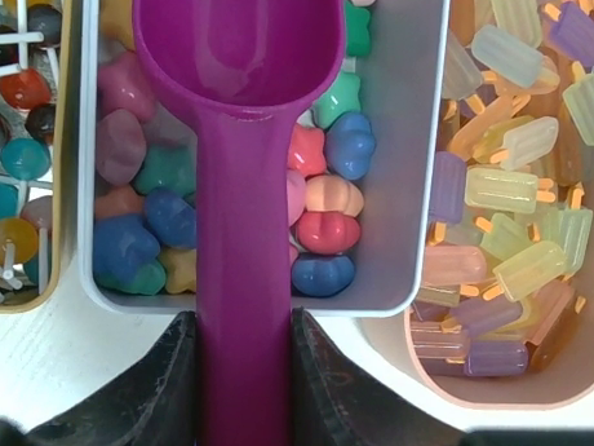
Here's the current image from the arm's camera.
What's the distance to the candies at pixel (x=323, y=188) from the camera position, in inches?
Roughly 7.6 inches.
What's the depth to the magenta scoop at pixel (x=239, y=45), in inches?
Roughly 5.6 inches.
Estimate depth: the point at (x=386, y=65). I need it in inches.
Roughly 7.6 inches.
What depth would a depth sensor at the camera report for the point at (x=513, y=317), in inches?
Roughly 8.7 inches.
